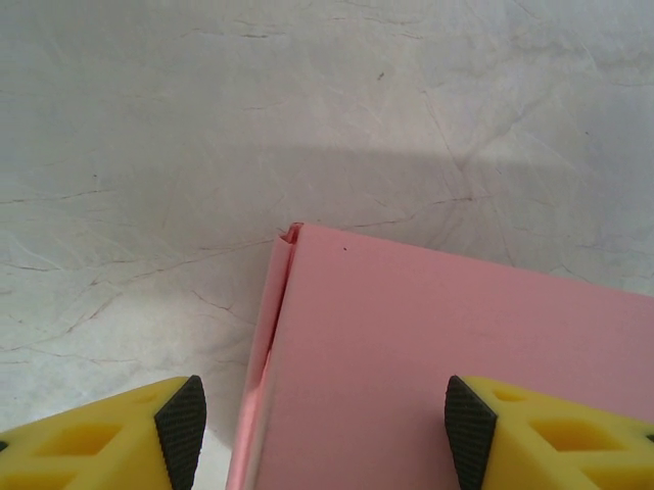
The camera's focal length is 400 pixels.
Which is at a greater distance from the camera, the point at (451, 474) or the point at (177, 82)?
Options: the point at (177, 82) | the point at (451, 474)
the point at (177, 82)
From where the camera sits, does the point at (314, 70) lie nearer than the point at (202, 432)?
Options: Yes | No
No
Is distance camera to the box at pixel (439, 357) smaller than 9 in?
Options: Yes | No
Yes
does the camera sit more than 6.2 in from the point at (373, 471)
Options: No | Yes
No
From the camera, how far is the point at (396, 173)?
Options: 3.3 in | 35.3 in | 16.1 in | 7.3 in
7.3 in
